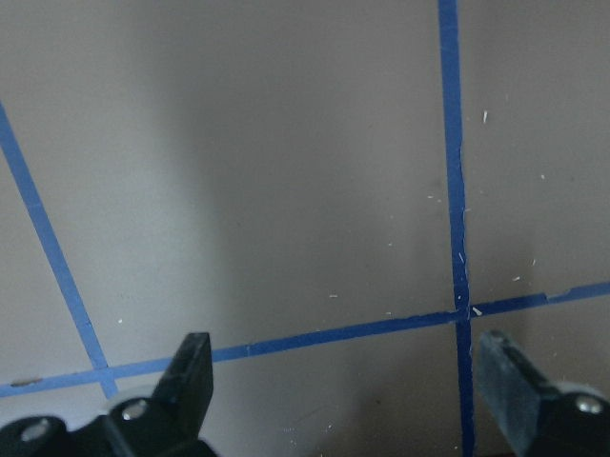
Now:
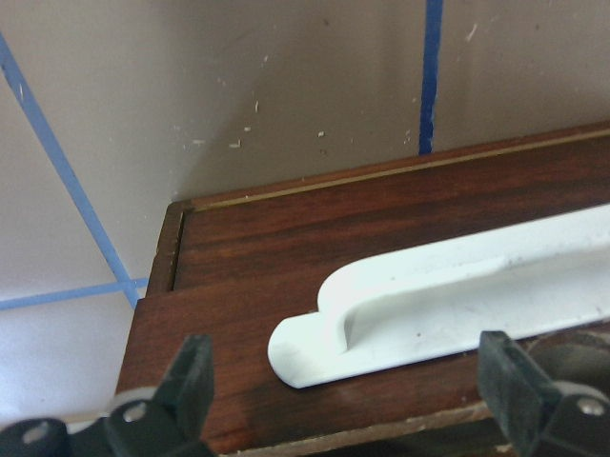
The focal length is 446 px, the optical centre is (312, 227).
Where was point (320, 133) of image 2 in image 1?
out of view
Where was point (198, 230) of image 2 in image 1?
out of view
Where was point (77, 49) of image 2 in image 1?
hidden
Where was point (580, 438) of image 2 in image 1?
on the gripper
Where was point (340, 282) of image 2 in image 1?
out of view
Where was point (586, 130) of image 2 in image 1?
out of view
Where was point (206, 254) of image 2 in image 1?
out of view
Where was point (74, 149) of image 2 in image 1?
out of view
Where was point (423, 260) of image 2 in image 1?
out of view
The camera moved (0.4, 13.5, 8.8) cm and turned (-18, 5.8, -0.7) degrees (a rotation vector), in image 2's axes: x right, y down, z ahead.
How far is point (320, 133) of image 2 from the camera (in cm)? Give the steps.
Match in image 1: out of view, so can't triangulate
Estimated depth ≈ 29.3 cm
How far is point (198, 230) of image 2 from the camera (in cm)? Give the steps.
Match in image 1: out of view, so can't triangulate
Estimated depth ≈ 28.2 cm
